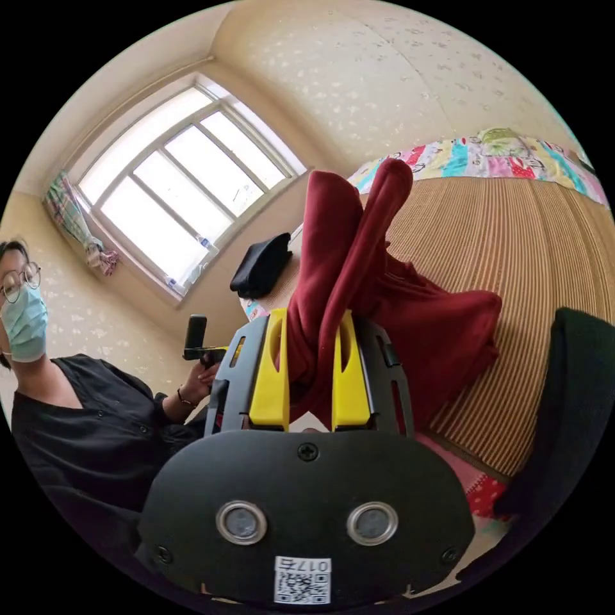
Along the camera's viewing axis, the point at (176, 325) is five feet out.
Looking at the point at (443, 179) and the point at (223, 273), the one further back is the point at (223, 273).
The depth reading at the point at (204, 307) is five feet.
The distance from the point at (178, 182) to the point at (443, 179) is seven feet.
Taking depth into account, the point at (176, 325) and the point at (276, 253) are five feet apart.
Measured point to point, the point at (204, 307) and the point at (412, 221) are six feet apart.
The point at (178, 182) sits four feet from the camera.
